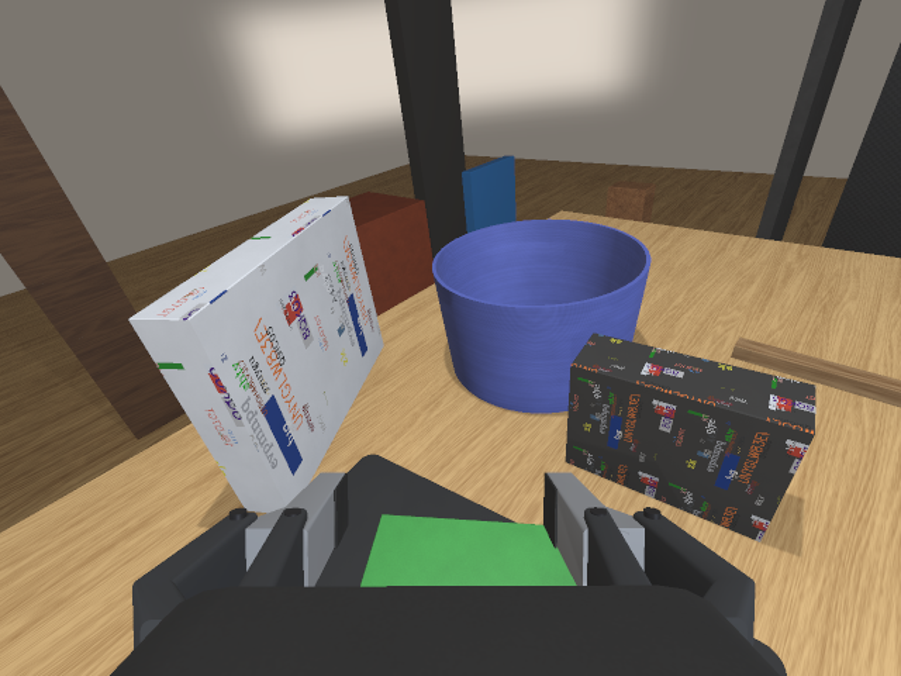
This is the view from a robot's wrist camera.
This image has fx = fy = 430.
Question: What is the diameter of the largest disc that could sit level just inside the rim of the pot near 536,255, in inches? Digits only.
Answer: 8

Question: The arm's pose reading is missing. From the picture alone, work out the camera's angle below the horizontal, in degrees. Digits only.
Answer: 33

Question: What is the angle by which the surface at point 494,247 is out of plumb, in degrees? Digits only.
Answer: 4

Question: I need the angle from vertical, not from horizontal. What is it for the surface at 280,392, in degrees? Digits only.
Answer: 0

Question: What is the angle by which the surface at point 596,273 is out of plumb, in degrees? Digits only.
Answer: 4

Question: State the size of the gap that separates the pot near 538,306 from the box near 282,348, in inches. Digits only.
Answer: 3

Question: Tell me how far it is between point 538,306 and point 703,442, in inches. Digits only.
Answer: 6

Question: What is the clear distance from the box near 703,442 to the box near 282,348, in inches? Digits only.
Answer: 9

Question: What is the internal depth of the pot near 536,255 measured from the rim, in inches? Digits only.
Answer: 5

